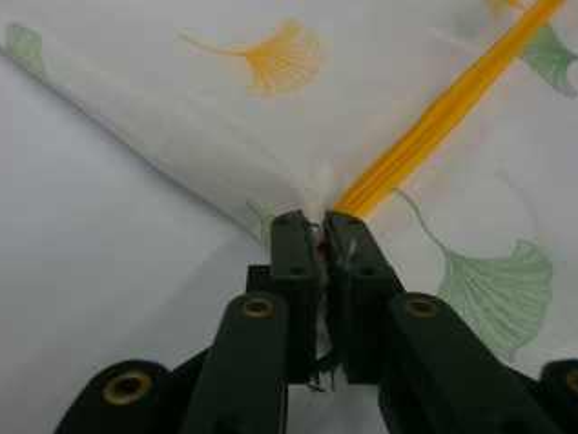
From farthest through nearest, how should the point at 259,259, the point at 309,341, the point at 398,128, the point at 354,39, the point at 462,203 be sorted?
the point at 354,39
the point at 398,128
the point at 462,203
the point at 259,259
the point at 309,341

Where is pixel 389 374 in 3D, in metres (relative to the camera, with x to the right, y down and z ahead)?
(0.018, 0.028, 0.070)

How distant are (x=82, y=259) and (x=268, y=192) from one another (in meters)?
0.06

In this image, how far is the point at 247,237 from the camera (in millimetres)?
105

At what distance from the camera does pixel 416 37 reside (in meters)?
0.18

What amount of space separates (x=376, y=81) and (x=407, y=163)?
47 millimetres

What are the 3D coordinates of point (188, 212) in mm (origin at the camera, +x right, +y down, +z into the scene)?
(-27, -1, 105)

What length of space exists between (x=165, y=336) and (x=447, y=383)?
0.08 m

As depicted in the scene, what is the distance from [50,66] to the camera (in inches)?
5.87

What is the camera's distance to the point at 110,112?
12.8cm

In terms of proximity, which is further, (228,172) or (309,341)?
(228,172)

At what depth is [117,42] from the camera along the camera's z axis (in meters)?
0.16

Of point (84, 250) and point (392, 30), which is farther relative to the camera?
point (392, 30)

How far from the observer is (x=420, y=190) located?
0.409 feet

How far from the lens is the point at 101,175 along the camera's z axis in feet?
0.41

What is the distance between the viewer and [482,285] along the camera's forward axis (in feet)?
0.40

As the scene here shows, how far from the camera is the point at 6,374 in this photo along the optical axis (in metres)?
0.10

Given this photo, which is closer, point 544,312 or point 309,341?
point 309,341

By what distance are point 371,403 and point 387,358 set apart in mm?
22

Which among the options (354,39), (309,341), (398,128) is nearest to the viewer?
(309,341)

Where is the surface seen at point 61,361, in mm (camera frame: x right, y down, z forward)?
(-58, 37, 100)

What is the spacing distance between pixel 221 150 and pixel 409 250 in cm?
6.2

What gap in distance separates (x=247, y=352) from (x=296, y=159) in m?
0.07
